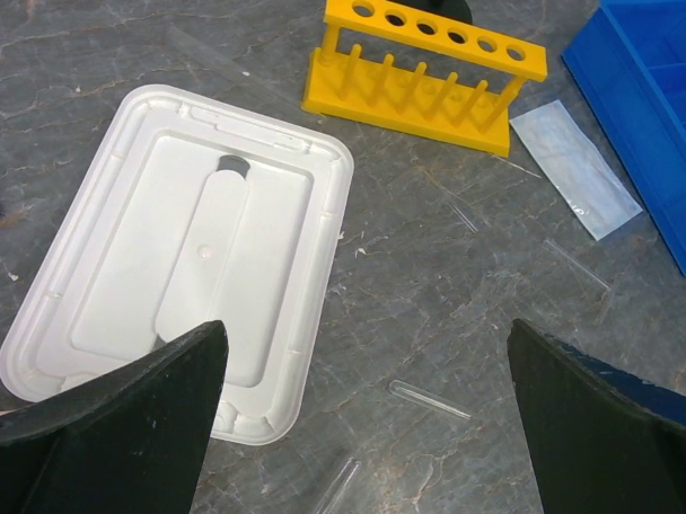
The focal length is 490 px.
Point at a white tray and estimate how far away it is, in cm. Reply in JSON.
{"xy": [181, 227], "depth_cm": 42.5}
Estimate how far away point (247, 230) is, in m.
0.440
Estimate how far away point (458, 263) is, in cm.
49.0
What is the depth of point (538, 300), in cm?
50.0
